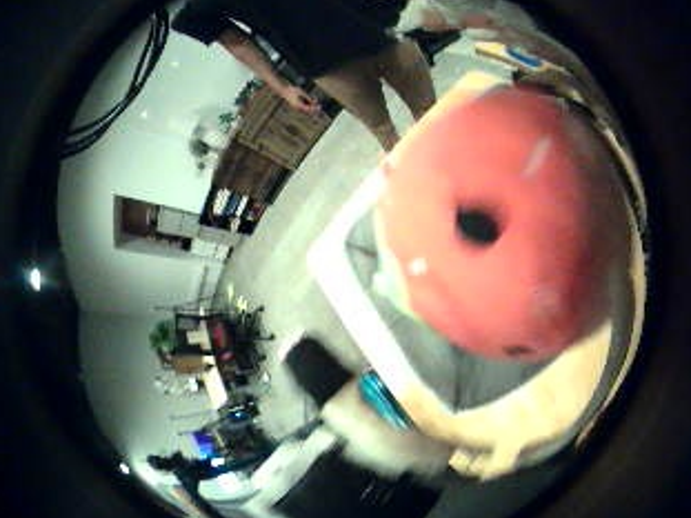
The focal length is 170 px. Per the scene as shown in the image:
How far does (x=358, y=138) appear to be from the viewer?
137.2 centimetres

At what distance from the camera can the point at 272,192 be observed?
6.750 ft

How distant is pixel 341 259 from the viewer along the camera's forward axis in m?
0.21

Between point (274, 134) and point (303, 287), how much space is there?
1.67m

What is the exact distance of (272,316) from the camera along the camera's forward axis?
1799 millimetres

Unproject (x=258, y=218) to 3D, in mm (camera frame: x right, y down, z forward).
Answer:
(-1306, -599, 2303)

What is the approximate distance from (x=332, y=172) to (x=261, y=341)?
217.5 cm

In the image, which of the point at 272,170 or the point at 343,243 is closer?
the point at 343,243

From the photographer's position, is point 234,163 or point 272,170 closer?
point 234,163

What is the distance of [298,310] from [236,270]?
1775 mm

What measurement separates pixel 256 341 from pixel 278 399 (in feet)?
2.66

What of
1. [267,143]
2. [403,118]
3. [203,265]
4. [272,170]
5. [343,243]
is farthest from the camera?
[203,265]

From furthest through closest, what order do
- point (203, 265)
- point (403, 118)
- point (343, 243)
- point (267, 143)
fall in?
1. point (203, 265)
2. point (267, 143)
3. point (403, 118)
4. point (343, 243)

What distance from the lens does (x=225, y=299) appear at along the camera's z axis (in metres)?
2.77

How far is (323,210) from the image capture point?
1.52 metres

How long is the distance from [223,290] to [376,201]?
3.75m

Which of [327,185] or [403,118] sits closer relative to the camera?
[403,118]

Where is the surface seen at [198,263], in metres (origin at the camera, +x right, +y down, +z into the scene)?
(-2.639, 0.102, 2.387)

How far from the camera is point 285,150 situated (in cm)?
164.4

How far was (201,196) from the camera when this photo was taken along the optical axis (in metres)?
1.59

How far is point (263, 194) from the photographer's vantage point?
2002 millimetres

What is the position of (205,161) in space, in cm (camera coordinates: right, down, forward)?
(-160.8, -111.7, 135.3)

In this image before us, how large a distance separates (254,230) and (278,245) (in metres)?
0.81
